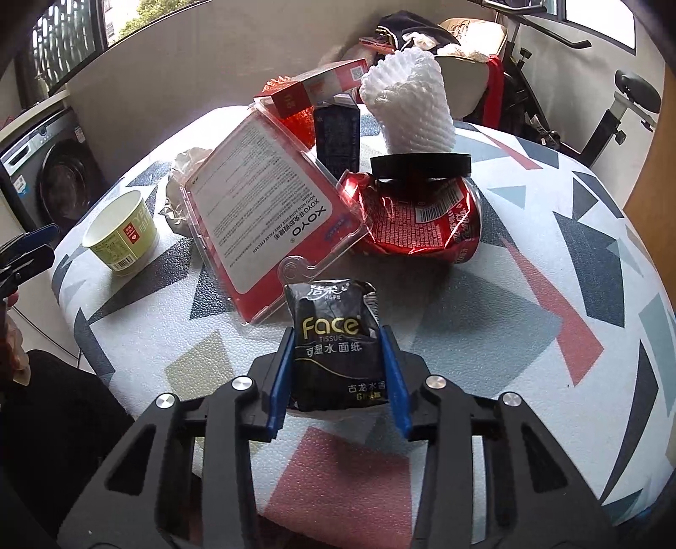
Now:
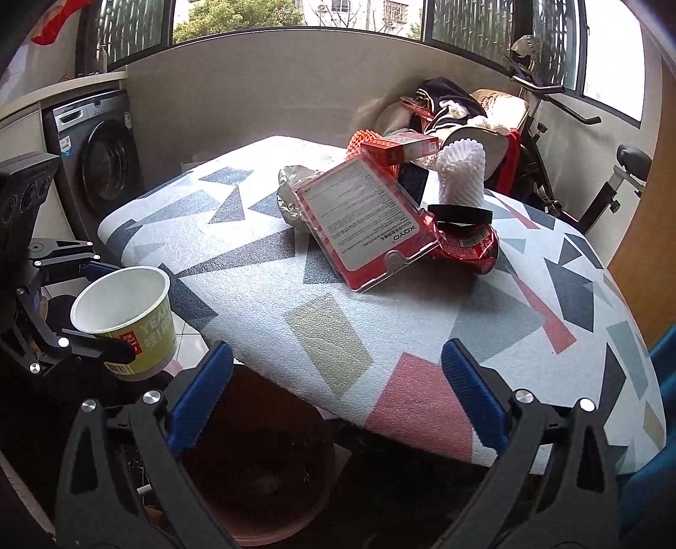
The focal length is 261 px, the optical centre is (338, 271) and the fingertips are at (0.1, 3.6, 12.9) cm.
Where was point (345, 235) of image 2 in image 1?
[232, 238]
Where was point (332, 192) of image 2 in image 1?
[219, 176]
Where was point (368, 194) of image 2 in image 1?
[259, 167]
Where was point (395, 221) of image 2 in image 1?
[294, 204]
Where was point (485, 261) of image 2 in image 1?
[457, 247]
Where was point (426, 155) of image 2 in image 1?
[349, 88]
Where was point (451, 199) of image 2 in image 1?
[395, 145]
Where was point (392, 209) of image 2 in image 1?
[290, 185]
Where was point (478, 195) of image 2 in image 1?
[444, 132]
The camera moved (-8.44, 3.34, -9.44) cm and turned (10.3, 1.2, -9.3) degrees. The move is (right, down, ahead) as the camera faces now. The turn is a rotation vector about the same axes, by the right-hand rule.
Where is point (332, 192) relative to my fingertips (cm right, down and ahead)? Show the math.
Match in image 1: (219, 176)
Lens distortion: too large to triangulate
Depth ≈ 29.4 cm
Right of the camera ≈ -0.7 cm
Down from the camera ≈ -9.2 cm
From the fingertips = (right, down, depth) − fingertips = (-0.7, -9.2, 29.4) − (0.1, 3.6, 12.9) = (-0.8, -12.8, 16.5) cm
Between the fingers? no
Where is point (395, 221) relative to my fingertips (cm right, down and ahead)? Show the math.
Match in image 1: (294, 204)
Lens distortion: small
Without the rotation = (294, 204) rotated by (-10.3, -1.2, 9.3) degrees = (297, 246)
Shift in x = 297 − 395 = -98 px
Pixels from centre = 297 − 338 = -41 px
Depth = (focal length × move right − pixels from centre × move ahead) / shift = (261 × (-8.44) − (-41) × (-9.44)) / (-98) = (-2202.84 − 387.04) / (-98) = -2589.88 / (-98) = 26.4 cm
Right of the camera = (x − centre x) × depth / focal length = (395 − 338) × 26.4 / 261 = 5.8 cm
Down from the camera = (y − centre y) × depth / focal length = (221 − 271) × 26.4 / 261 = -5.1 cm
From the fingertips = (right, down, depth) − fingertips = (5.8, -5.1, 26.4) − (0.1, 3.6, 12.9) = (5.7, -8.7, 13.5) cm
Between the fingers? no
